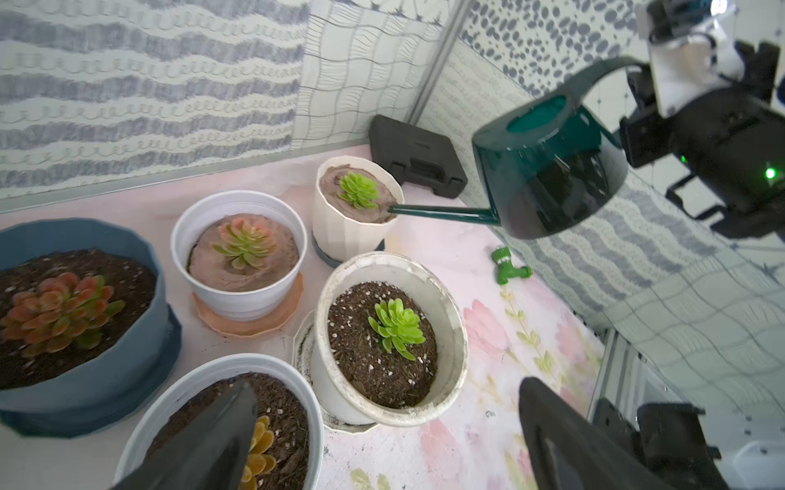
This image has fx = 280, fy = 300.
What's the depth of the dark green watering can in this frame (cm)? Answer: 31.1
gripper has to go left to reach the orange-tipped succulent at pixel (83, 310)? Answer: Yep
Which is nearer to the fingers' tips: the green succulent at pixel (399, 330) or the blue-grey pot at pixel (83, 400)? Answer: green succulent
Along the direction of approach, how far does the smooth white pot at pixel (377, 266) lie ahead of the tips (cm)? Answer: 21.9
